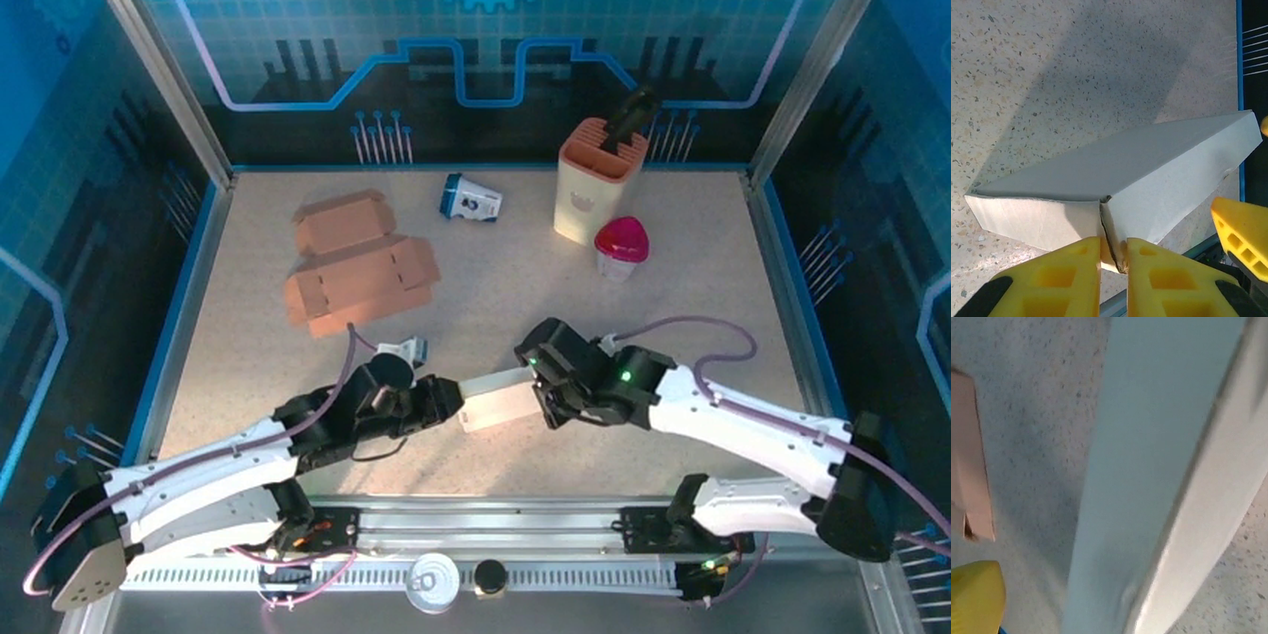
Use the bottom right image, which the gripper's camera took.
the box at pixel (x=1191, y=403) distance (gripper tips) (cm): 5
